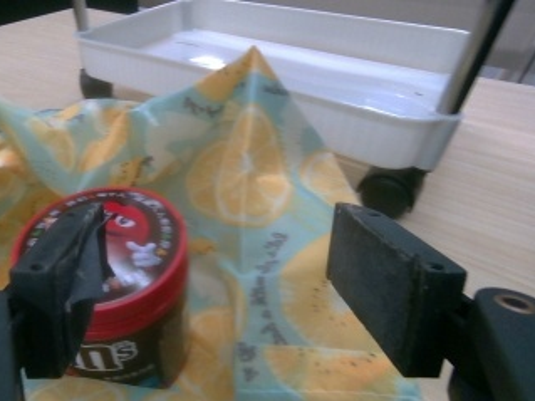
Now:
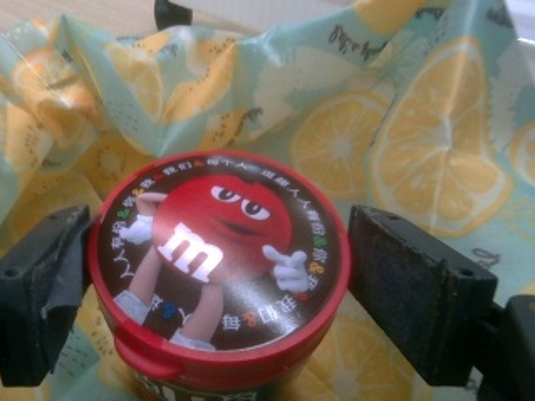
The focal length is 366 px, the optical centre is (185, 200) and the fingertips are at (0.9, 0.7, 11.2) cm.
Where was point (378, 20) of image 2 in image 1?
[211, 93]
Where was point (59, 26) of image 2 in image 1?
out of view
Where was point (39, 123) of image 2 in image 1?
out of view
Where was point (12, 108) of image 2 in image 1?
out of view
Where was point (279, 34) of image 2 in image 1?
[153, 103]
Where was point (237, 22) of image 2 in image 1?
[145, 92]
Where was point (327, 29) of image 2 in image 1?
[181, 100]
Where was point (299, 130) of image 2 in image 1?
[190, 170]
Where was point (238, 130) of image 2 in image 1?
[138, 173]
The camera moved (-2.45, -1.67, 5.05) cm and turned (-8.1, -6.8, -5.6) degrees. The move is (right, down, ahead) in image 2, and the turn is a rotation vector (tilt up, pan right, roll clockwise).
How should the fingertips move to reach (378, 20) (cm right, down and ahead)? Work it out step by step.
In image 1: (211, 93)
Lens distortion: small
With the camera's turn undone = (211, 93) rotated by (8.1, 6.8, 5.6) degrees = (272, 37)
Shift in x = 272 - 378 = -106 px
Pixels from centre = 272 - 185 = 87 px
Depth = (focal length * move right - pixels from centre * move ahead) / shift = (366 * (-2.45) - 87 * 5.05) / (-106) = (-896.7 - 439.35) / (-106) = -1336.05 / (-106) = 12.6 cm
Right of the camera = (x - centre x) * depth / focal length = (378 - 185) * 12.6 / 366 = 6.6 cm
Down from the camera = (y - centre y) * depth / focal length = (20 - 200) * 12.6 / 366 = -6.2 cm
Offset = (right, down, depth) - fingertips = (6.6, -6.2, 12.6) - (0.9, 0.7, 11.2) = (5.7, -6.9, 1.4) cm
Between the fingers? no
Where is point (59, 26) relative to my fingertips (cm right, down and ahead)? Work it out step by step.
In image 1: out of view, so can't triangulate
Estimated depth ≈ 15.1 cm
Right of the camera = (x - centre x) * depth / focal length = (59 - 185) * 15.1 / 366 = -5.2 cm
Down from the camera = (y - centre y) * depth / focal length = (26 - 200) * 15.1 / 366 = -7.2 cm
Offset = (right, down, depth) - fingertips = (-5.2, -7.2, 15.1) - (0.9, 0.7, 11.2) = (-6.1, -7.9, 3.9) cm
Between the fingers? no
